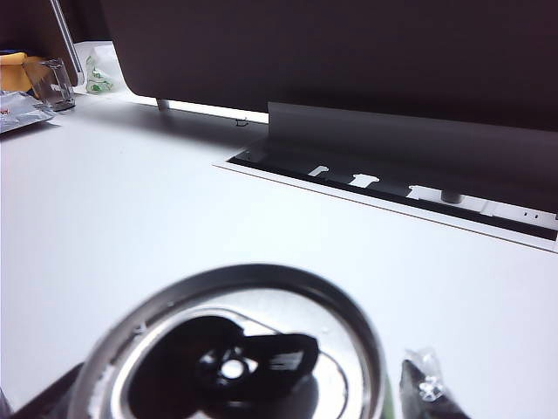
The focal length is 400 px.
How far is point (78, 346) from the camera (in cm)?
26.8
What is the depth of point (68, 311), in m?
0.300
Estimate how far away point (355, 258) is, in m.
0.317
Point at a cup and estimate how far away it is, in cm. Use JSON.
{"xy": [47, 74], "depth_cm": 82.3}
